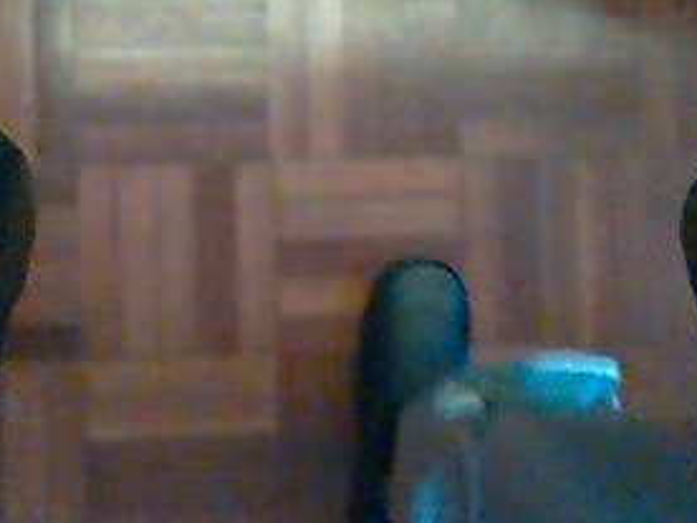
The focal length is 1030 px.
(1) Depth reading at the surface at <314, 339>?
(A) 330mm
(B) 643mm
Solution: (B)
(2) Depth reading at the surface at <64, 243>?
(A) 393mm
(B) 618mm
(C) 250mm
Solution: (B)
(3) Depth reading at the surface at <382, 72>?
(A) 633mm
(B) 954mm
Solution: (A)
(4) Depth reading at the surface at <180, 372>?
(A) 635mm
(B) 1075mm
Solution: (A)
(5) Depth reading at the surface at <233, 49>?
(A) 621mm
(B) 4884mm
(C) 1235mm
(D) 2455mm
Solution: (A)
(6) Depth reading at the surface at <673, 349>?
(A) 1072mm
(B) 670mm
Solution: (B)
(7) What's the distance to the surface at <210, 309> from the camera position?
(A) 633mm
(B) 405mm
Solution: (A)
(8) How far is the surface at <233, 49> located from the surface at <180, 372>?
(A) 201mm
(B) 106mm
Solution: (A)
